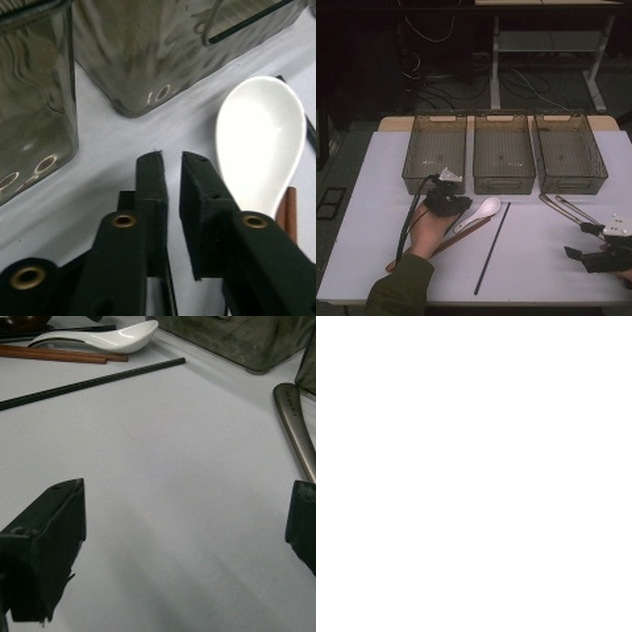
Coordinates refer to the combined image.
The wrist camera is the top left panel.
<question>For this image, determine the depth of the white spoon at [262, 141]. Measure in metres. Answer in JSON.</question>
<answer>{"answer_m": 0.132}</answer>
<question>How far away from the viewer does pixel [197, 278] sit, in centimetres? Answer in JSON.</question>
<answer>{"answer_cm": 8.0}</answer>
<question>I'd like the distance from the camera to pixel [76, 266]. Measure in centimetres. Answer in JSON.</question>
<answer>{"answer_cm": 6.2}</answer>
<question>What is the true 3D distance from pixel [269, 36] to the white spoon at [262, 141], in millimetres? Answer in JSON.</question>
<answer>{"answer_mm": 90}</answer>
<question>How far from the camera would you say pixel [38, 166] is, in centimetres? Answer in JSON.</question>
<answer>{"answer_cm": 10.5}</answer>
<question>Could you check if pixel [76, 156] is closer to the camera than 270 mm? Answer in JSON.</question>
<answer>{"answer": true}</answer>
